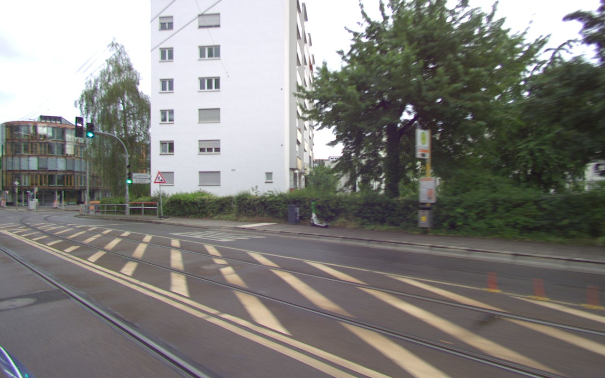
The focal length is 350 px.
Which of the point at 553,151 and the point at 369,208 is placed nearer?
the point at 369,208

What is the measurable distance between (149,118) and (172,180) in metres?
7.16

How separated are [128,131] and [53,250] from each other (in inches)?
1147

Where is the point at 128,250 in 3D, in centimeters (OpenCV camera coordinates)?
(-503, 174, 1008)

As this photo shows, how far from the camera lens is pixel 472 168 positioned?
15.5 metres

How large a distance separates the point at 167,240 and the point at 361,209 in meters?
7.51

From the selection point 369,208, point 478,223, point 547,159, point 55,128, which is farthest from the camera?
point 55,128

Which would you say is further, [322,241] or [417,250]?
[322,241]

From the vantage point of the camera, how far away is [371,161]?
1804 centimetres

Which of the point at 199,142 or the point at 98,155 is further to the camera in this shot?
the point at 98,155

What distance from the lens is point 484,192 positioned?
11.6m

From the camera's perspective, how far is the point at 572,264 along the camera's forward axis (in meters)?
7.61

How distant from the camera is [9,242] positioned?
1212 cm

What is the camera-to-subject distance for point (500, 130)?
15311 mm

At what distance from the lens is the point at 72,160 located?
76.0 m

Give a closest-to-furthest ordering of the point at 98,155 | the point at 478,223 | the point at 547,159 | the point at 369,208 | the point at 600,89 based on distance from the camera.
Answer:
the point at 600,89, the point at 478,223, the point at 369,208, the point at 547,159, the point at 98,155

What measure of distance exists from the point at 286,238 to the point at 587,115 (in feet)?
32.0

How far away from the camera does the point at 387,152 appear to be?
15.7 m

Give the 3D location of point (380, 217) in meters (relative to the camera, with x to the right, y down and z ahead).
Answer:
(3.05, 1.08, 13.90)

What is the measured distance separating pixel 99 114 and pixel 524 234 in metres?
38.9

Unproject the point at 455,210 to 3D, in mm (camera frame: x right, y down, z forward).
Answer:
(5249, 727, 12269)

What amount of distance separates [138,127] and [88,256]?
29.3 m

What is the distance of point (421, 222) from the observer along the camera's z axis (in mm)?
11908
